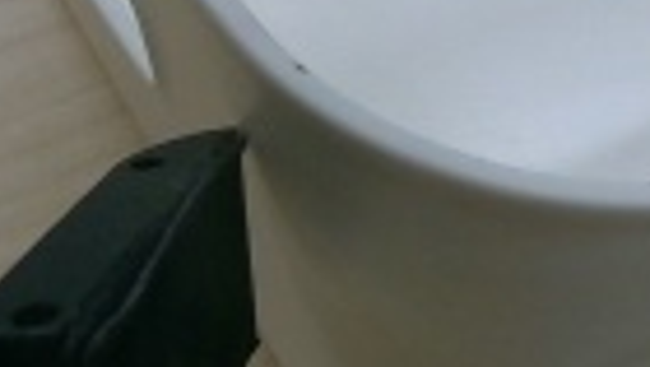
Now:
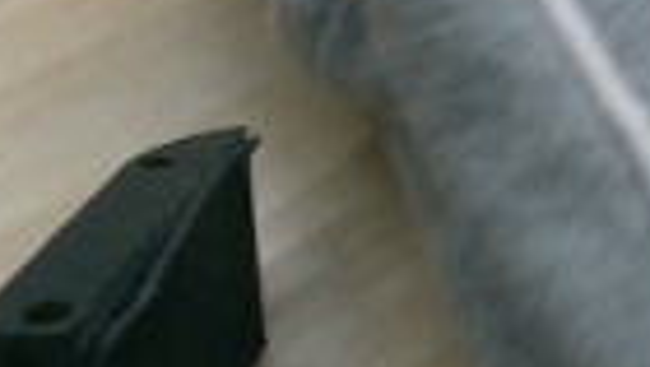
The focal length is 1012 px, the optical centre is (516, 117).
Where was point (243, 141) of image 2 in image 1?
on the gripper
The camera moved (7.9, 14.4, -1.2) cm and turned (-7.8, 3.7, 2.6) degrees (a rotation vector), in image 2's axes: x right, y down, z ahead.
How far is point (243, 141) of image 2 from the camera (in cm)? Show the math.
Same point in image 1: it moves with the camera, so can't triangulate
Depth by eye ≈ 9.0 cm
